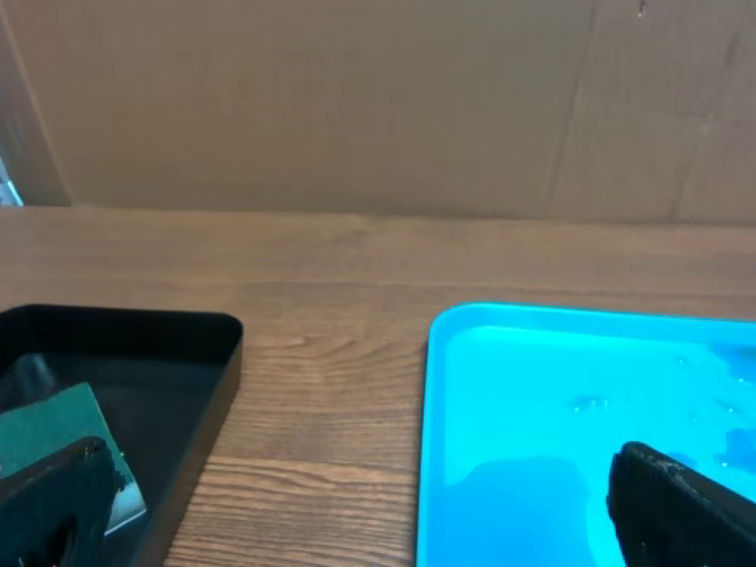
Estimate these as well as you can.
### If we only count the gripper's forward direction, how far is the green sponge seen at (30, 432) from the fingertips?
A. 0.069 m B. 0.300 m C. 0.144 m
C

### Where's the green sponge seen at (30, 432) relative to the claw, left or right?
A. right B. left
B

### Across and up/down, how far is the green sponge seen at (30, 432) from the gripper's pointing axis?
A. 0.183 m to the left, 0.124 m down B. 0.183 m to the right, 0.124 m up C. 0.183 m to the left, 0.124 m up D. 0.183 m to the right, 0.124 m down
A

